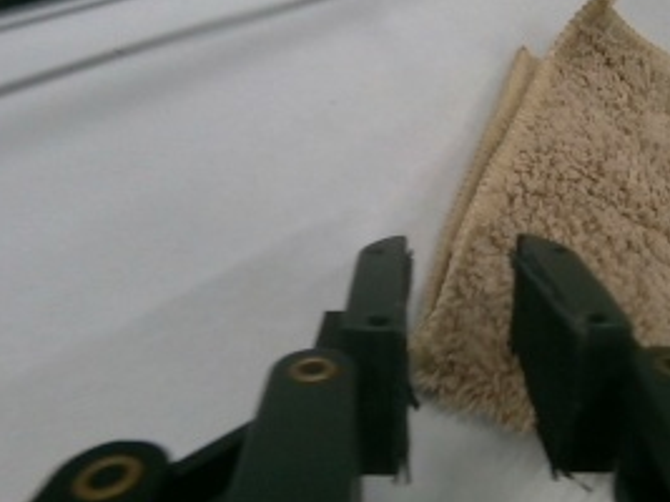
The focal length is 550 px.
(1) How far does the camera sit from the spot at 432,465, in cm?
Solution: 11.4
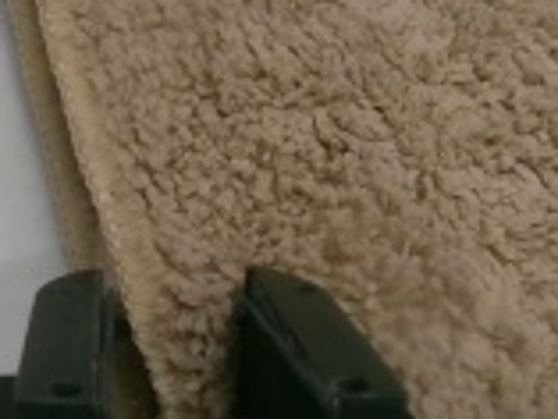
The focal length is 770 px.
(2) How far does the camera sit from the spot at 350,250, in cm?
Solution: 10.9
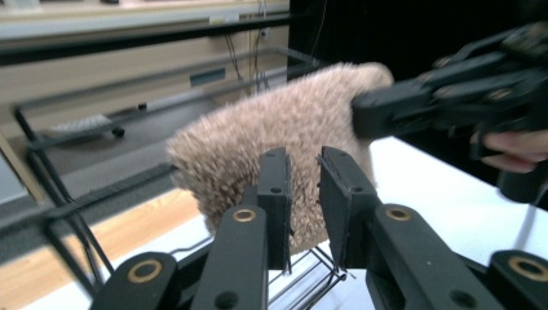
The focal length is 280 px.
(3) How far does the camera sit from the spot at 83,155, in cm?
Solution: 149.3
